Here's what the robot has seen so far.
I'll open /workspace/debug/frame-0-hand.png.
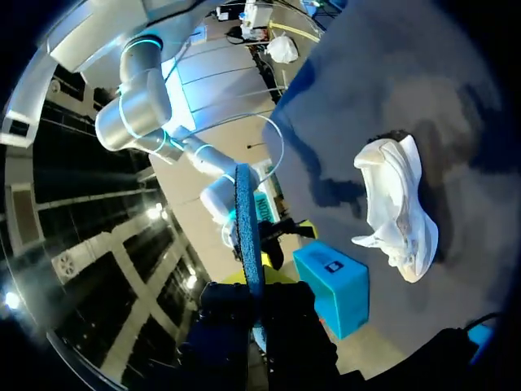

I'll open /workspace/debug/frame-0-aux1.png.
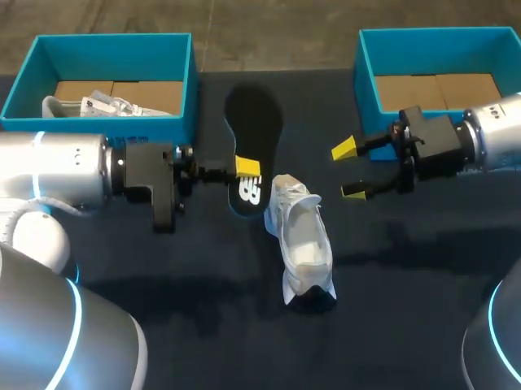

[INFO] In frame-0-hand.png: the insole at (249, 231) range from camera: 8cm.
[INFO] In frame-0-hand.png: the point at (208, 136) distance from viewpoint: 196cm.
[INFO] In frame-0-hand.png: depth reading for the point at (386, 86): 19cm.
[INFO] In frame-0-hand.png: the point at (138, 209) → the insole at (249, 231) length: 656cm.
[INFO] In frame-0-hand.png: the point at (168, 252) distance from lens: 604cm.
